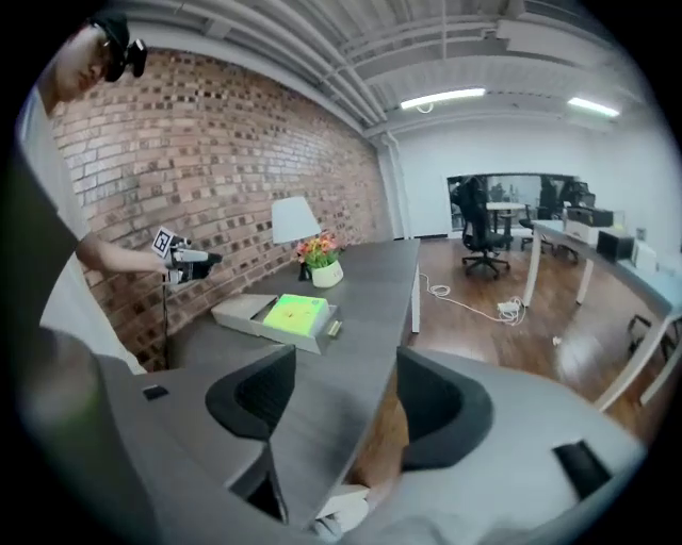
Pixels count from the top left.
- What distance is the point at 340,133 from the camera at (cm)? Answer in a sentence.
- The depth of the point at 340,133 is 181.1 cm.
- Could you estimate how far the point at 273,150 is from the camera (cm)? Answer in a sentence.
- Relative to the camera, the point at 273,150 sits at a depth of 94.4 cm.
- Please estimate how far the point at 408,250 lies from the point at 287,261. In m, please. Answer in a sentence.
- Measured in 3D, the distance from the point at 408,250 to the point at 287,261 is 0.784 m.
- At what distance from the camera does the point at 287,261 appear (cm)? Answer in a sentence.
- The camera is separated from the point at 287,261 by 108.5 cm.
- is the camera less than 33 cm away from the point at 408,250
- No.
